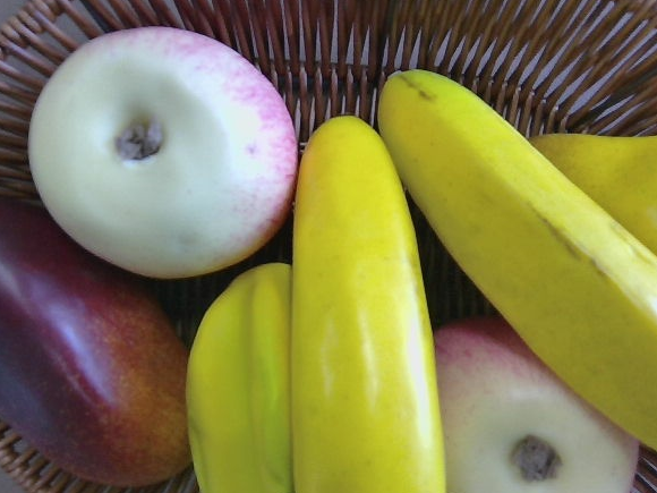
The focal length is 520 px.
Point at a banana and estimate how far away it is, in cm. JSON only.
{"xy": [586, 294], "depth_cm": 13.6}
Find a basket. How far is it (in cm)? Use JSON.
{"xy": [568, 52], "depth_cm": 19.3}
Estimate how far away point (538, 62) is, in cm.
19.9
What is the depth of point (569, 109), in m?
0.210
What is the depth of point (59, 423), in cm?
16.3
